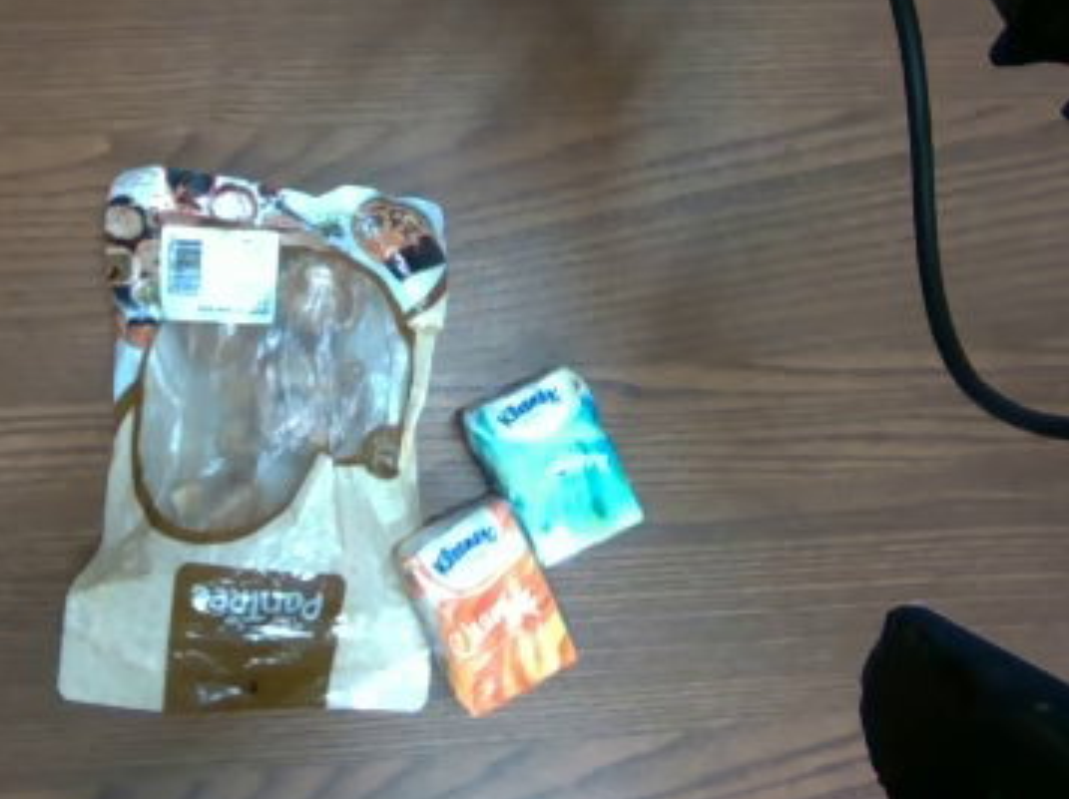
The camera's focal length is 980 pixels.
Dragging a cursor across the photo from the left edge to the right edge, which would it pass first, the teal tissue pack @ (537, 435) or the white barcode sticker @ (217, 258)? The white barcode sticker
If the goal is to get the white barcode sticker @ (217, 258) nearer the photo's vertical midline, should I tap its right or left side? Left
